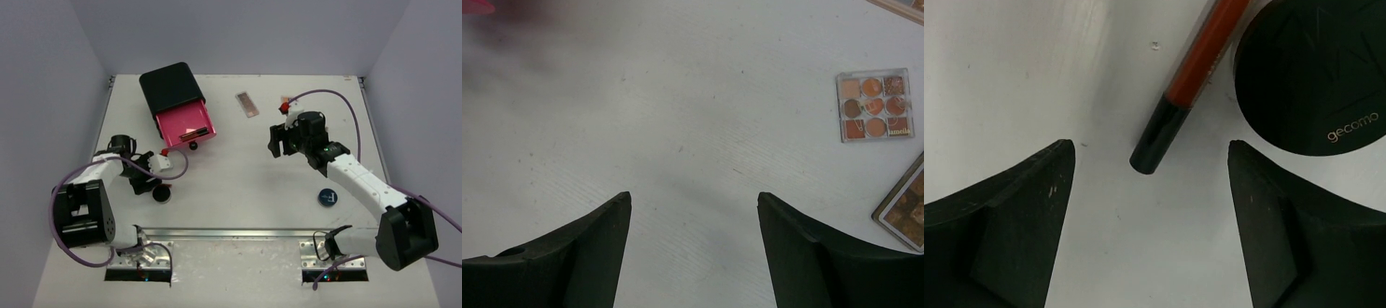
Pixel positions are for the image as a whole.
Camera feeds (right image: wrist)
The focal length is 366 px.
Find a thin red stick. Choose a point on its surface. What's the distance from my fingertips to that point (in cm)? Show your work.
Where the fingertips would meet: at (1150, 150), depth ≈ 14.9 cm
Thin red stick: at (1204, 54), depth ≈ 13.9 cm
Ahead = object depth - fingertip depth = 13.9 - 14.9 = -1.0 cm
Right of the fingertips ≈ 2.1 cm
Down from the fingertips ≈ -3.8 cm
Total distance = √(ahead² + right² + down²) = √((-1.0)² + 2.1² + (-3.8)²) = 4.5 cm
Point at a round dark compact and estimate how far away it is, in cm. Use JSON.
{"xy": [1333, 66], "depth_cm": 11.9}
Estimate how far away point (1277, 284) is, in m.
0.086
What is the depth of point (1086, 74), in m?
0.159
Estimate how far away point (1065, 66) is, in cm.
15.9
